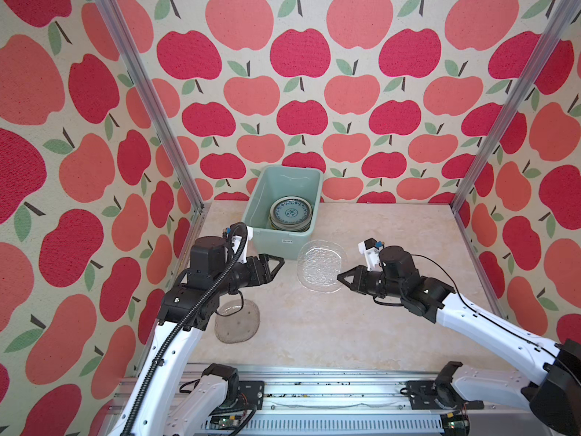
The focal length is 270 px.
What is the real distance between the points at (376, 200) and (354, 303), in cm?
53.1
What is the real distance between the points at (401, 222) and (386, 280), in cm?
58.7
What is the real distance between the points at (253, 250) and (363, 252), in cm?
50.0
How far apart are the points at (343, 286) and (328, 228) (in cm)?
28.3
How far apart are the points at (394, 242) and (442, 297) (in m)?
0.574
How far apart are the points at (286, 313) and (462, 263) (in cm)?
69.3
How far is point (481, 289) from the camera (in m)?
0.967
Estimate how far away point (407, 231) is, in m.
1.150
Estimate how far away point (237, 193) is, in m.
1.228
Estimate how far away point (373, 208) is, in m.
1.226
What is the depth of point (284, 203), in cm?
116.2
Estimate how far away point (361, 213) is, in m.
1.208
